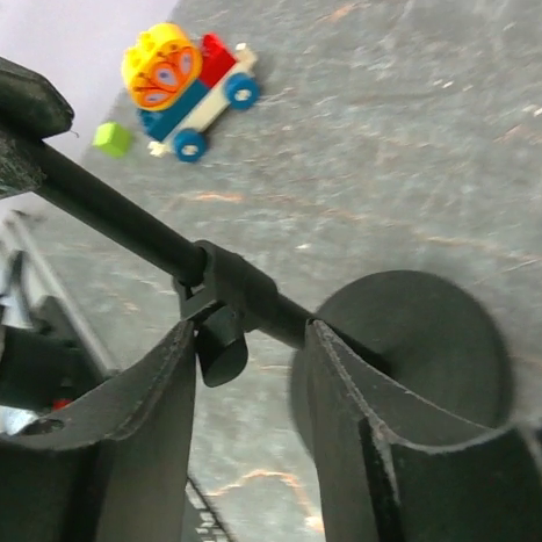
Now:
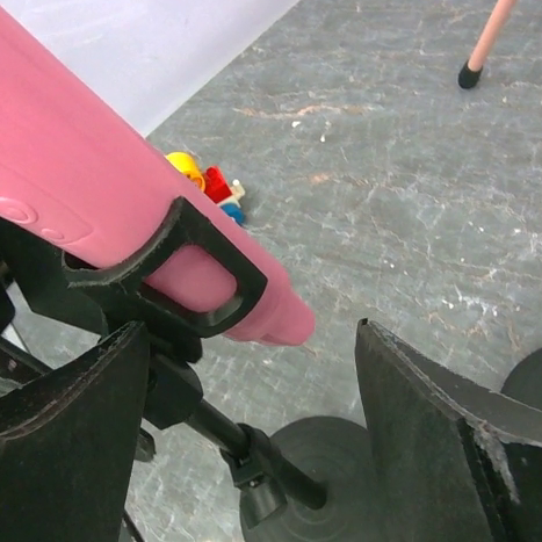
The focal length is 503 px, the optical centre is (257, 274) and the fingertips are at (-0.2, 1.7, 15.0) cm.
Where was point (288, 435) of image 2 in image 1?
[336, 310]
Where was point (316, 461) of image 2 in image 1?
[376, 328]
